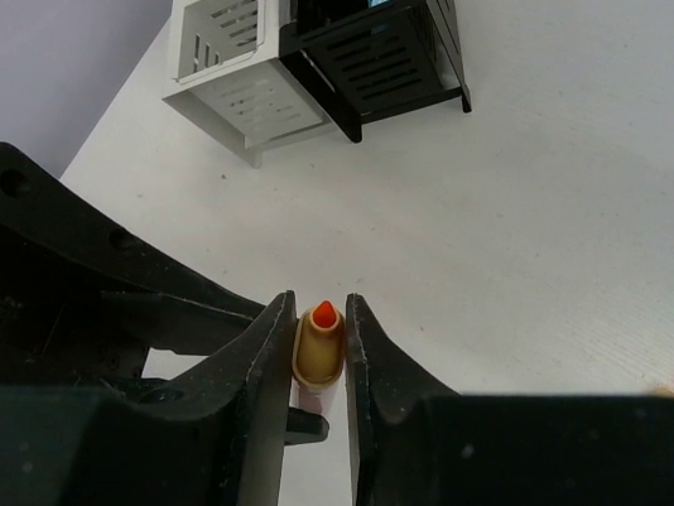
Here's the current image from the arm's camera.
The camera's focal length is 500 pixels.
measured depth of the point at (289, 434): 15.5cm
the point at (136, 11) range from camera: 65.7cm
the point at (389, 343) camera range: 10.5cm
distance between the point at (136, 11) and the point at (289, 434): 67.9cm
